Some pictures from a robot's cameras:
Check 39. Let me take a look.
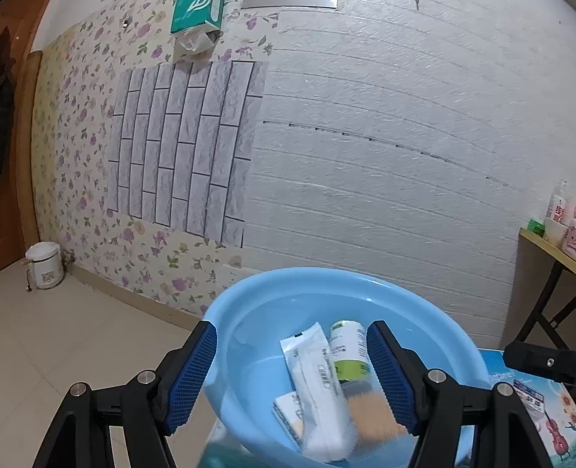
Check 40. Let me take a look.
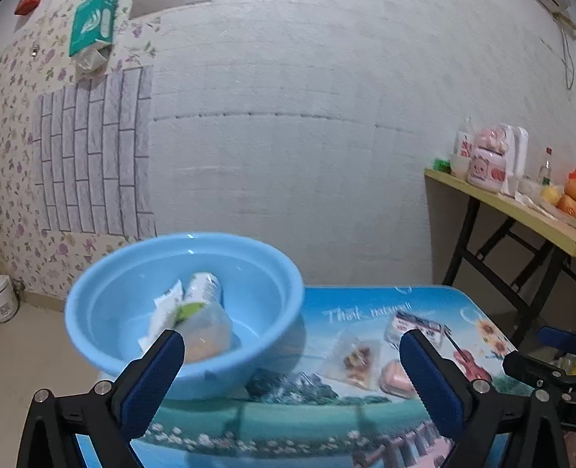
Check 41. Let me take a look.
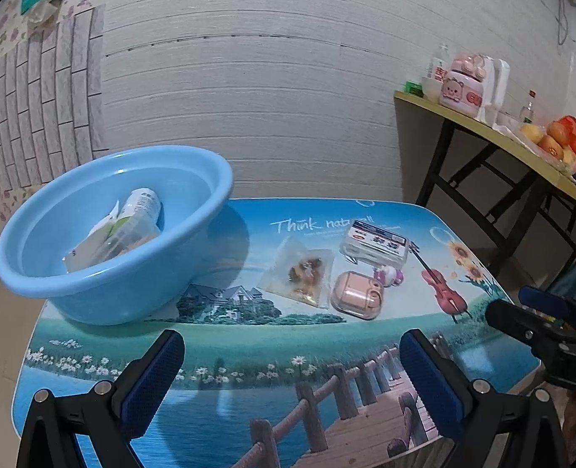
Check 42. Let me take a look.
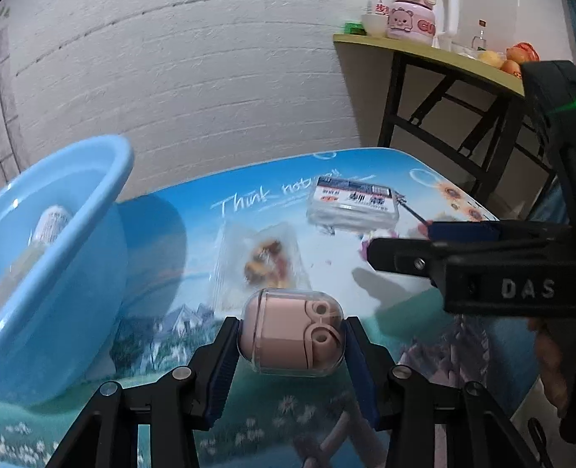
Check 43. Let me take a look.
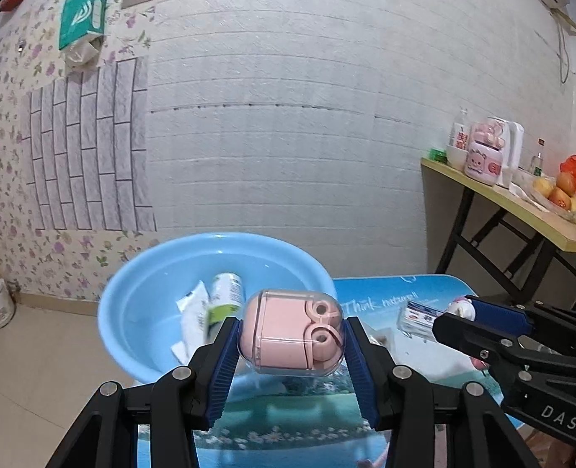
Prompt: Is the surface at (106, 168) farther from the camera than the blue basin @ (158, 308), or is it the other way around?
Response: the surface at (106, 168)

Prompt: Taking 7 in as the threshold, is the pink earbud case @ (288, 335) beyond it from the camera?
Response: no

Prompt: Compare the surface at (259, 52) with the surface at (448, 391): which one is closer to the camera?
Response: the surface at (448, 391)

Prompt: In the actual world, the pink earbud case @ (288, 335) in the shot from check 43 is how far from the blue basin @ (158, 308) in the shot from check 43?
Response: approx. 10.9 in

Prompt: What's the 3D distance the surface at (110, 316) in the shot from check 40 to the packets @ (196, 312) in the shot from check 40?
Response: approx. 4.5 in

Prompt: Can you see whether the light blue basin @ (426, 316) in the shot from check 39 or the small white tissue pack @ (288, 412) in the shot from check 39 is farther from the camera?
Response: the light blue basin

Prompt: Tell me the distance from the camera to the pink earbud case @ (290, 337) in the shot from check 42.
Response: approx. 3.9 in

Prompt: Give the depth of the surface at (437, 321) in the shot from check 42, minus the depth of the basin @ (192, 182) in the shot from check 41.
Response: -5.3 in

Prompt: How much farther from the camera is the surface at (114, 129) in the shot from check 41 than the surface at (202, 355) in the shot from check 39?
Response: 20.9 in

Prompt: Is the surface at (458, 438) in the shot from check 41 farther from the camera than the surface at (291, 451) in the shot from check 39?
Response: no

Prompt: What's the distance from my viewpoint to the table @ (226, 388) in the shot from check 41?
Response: approx. 6.2 in

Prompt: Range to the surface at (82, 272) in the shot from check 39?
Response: approx. 43.4 in

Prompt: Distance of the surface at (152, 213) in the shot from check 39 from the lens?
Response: approx. 34.7 in

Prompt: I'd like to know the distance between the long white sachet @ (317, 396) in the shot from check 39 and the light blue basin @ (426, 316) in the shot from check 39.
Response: approx. 6.3 in

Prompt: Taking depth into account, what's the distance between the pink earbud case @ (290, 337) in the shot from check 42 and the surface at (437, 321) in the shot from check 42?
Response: approx. 4.6 in

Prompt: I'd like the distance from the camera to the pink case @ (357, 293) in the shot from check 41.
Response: approx. 8.5 in

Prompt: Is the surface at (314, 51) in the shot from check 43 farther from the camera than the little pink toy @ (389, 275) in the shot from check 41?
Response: yes

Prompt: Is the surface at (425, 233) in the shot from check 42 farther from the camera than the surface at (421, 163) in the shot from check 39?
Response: no

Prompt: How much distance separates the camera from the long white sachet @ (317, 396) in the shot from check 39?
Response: approx. 7.0 in

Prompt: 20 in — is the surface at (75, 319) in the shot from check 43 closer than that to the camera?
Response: no

